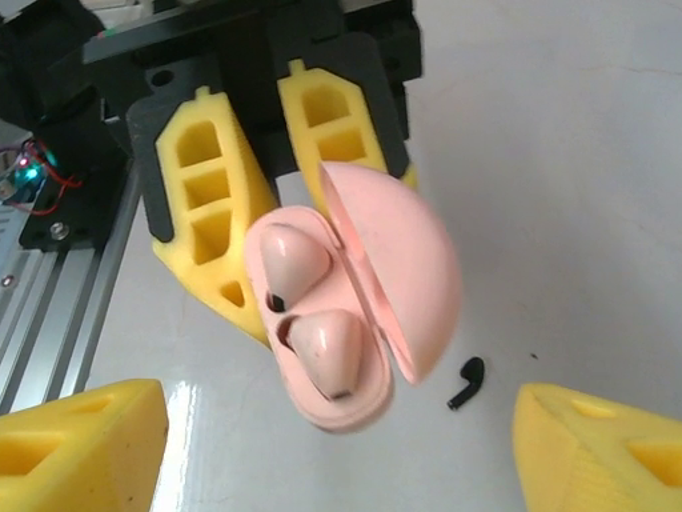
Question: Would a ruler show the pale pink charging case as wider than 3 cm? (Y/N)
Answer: Y

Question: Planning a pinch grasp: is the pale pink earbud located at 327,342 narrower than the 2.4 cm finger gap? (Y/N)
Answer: Y

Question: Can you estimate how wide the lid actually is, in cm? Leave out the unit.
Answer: 2.0

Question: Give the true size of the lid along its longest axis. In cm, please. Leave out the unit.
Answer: 3.8

